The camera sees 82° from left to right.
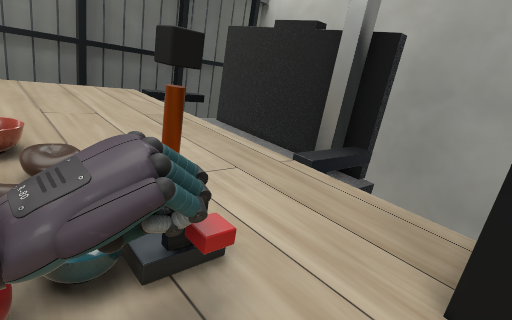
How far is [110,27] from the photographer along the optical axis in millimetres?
2065

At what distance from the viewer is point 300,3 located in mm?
3112

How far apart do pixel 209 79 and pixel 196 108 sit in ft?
0.996

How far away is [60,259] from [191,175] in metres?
0.091

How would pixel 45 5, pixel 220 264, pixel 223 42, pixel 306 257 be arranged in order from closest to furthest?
pixel 220 264 < pixel 306 257 < pixel 45 5 < pixel 223 42

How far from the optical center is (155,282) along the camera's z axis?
11.59 inches

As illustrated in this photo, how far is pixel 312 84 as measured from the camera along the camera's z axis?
1.521 m

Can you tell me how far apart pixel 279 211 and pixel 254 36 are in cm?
155.4

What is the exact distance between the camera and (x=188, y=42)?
280 mm

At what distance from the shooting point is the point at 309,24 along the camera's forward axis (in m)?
1.504

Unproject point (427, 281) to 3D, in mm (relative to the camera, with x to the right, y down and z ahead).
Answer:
(215, 152, 372)

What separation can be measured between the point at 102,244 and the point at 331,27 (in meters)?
3.122

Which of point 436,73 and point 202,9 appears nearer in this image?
point 436,73

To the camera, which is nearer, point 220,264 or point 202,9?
point 220,264

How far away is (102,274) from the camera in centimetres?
29.3

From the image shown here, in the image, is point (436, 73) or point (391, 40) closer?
point (391, 40)

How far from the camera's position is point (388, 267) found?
387 mm

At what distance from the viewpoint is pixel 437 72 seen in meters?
2.250

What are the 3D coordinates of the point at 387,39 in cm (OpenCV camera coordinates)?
(54.4, -49.9, 123.0)

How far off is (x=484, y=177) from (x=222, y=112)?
190.2cm

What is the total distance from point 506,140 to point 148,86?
8.549ft

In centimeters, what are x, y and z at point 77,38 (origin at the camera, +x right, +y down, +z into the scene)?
(-111.8, -76.1, 186.1)

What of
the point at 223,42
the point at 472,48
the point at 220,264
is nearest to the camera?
the point at 220,264
